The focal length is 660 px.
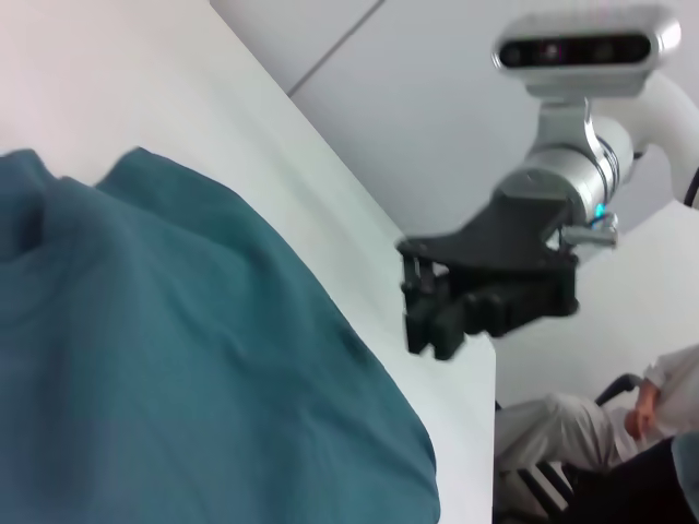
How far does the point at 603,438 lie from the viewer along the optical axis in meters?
2.00

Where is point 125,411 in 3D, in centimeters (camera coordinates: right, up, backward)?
(-7.5, -5.0, -23.0)

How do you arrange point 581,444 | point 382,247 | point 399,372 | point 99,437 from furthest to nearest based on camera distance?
1. point 581,444
2. point 382,247
3. point 399,372
4. point 99,437

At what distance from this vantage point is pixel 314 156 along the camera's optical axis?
699 mm

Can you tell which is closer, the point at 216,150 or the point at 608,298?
the point at 216,150

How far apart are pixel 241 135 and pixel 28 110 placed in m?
0.24

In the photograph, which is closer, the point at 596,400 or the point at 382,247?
the point at 382,247

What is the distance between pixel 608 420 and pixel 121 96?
6.275 feet

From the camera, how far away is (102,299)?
0.25 metres

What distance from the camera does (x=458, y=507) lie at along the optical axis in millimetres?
441

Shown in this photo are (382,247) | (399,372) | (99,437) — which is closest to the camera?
(99,437)

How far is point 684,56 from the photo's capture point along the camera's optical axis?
69.8 centimetres

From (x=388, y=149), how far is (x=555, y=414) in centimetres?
146.6

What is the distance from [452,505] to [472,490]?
0.04m

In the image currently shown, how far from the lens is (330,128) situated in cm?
80.8

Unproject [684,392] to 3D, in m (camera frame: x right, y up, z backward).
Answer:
(0.861, -0.318, -1.693)

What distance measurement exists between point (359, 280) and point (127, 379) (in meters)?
0.35

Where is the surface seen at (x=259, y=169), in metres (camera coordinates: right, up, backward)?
(-0.069, 0.081, -0.555)

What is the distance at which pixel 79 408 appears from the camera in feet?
0.75

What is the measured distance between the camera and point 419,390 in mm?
515

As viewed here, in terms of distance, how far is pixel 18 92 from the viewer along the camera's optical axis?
0.35 meters

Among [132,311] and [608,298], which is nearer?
[132,311]

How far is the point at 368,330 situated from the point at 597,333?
2.06m
